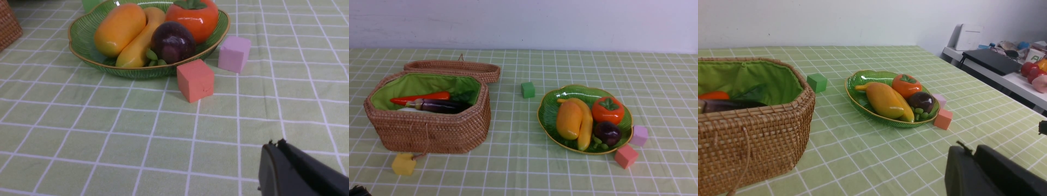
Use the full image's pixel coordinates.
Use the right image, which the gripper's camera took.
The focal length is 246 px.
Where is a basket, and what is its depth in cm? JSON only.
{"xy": [752, 136], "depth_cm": 30.6}
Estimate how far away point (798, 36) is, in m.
0.77
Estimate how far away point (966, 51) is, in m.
1.26
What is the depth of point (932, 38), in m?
1.18
